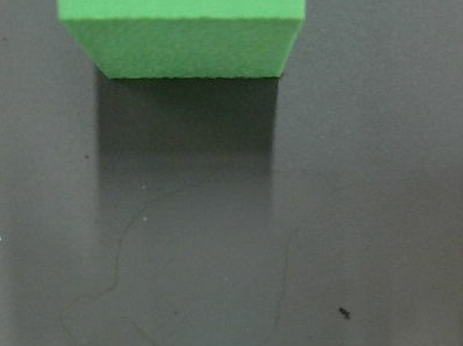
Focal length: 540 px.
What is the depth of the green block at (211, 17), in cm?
13.0
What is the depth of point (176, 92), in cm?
19.1
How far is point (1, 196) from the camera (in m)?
0.192
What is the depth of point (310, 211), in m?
0.194
